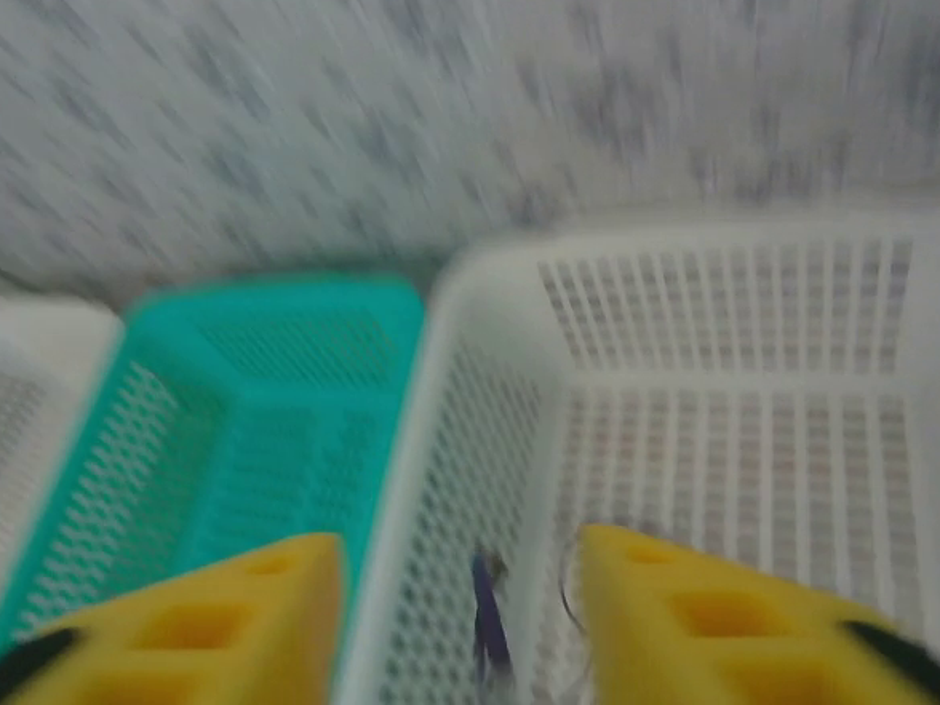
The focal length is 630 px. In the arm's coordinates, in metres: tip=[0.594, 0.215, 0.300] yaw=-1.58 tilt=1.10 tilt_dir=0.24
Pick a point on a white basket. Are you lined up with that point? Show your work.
White basket: pixel (705, 250)
Where the gripper would land if it went straight down: (700, 680)
Gap right in the image ≈ 0.052 m
Gap up in the image ≈ 0.164 m
Image right, in the arm's axes = (cos(yaw), sin(yaw)) = (cos(-1.58), sin(-1.58)) = (-0.009, -1.000)
Image up, in the arm's axes = (-sin(yaw), cos(yaw)) = (1.000, -0.009)
Move = gap right × image right + gap up × image up = 0.052 × (-0.009, -1.000) + 0.164 × (1.000, -0.009) = (0.164, -0.053) m
Target = tip + move = (0.594, 0.215) + (0.164, -0.053) = (0.758, 0.162) m
Length of the move = √(0.164² + (-0.053)²) = 0.172 m
Lined up (within 0.02 m)? 0.172 ≥ 0.02, so no
